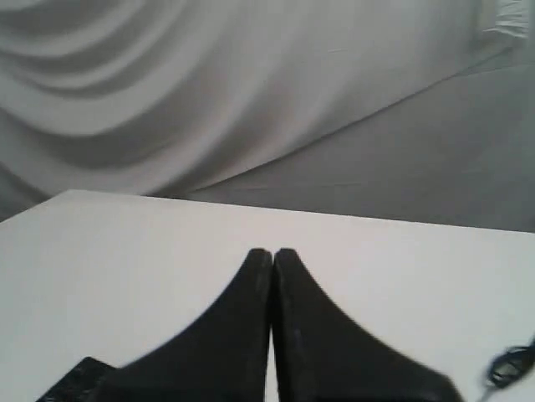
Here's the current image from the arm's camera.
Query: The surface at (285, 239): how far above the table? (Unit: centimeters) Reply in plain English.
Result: Measured up from the table, the surface at (285, 239) is at 0.0 cm.
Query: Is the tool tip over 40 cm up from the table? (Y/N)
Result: N
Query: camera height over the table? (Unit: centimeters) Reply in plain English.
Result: The camera is 33.4 cm above the table.
